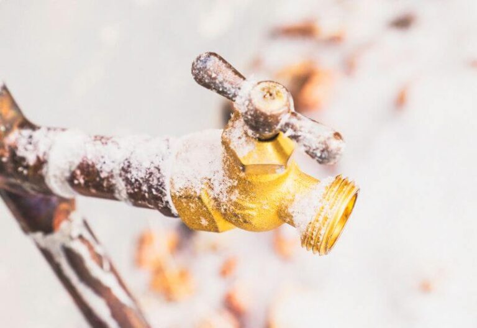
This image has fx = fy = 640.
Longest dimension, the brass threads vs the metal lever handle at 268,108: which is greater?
The metal lever handle.
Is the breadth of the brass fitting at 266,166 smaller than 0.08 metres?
Yes.
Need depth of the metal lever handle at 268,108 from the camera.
About 0.20 metres.
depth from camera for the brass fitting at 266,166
About 0.21 metres.
